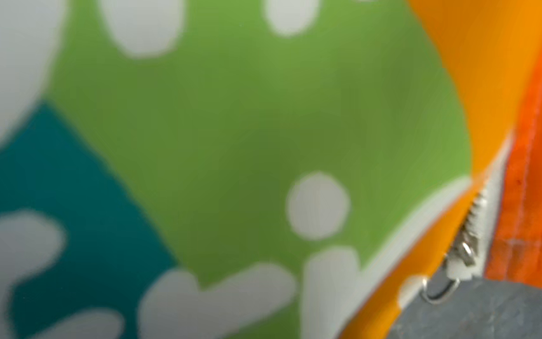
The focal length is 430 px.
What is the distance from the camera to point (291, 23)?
5.8 centimetres

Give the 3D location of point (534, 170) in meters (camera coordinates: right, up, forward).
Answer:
(0.061, 0.000, 0.097)

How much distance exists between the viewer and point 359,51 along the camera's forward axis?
63 millimetres

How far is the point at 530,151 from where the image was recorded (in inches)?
3.70

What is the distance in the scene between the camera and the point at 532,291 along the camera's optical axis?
199 millimetres

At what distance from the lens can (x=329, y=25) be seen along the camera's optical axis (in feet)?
0.195

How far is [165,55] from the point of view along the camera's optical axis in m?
0.056

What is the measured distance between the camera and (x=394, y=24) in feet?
0.206

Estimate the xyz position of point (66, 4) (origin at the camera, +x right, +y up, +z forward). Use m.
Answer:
(-0.025, 0.019, 0.051)

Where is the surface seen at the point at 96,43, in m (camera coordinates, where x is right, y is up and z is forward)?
(-0.022, 0.015, 0.054)

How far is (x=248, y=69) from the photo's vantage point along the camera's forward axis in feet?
0.193

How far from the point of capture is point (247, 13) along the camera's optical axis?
2.19 inches
